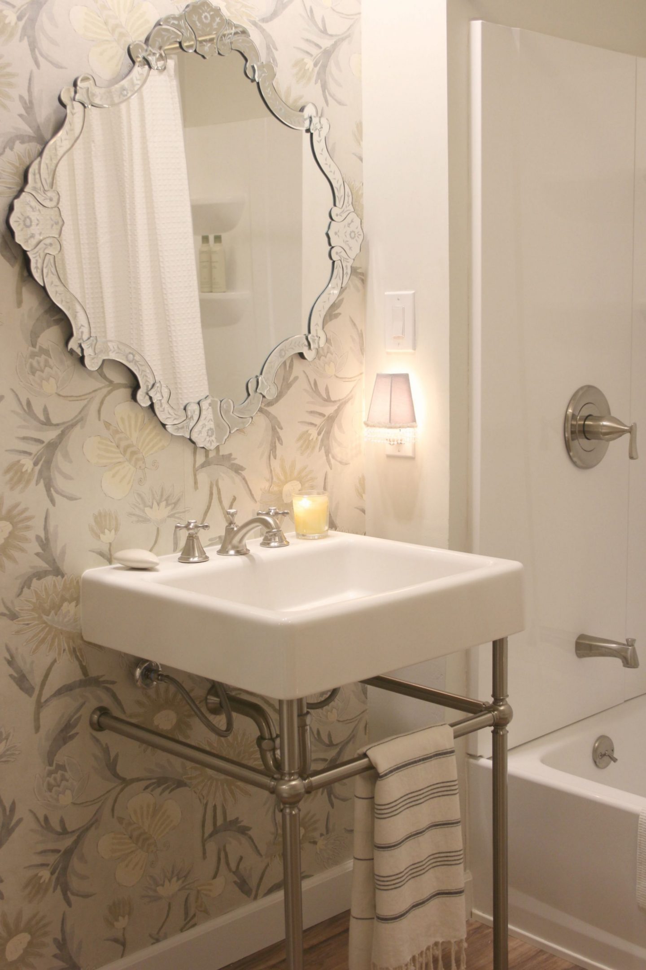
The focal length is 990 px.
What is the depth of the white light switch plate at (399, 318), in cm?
213.1
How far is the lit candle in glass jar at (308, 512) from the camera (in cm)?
205.7
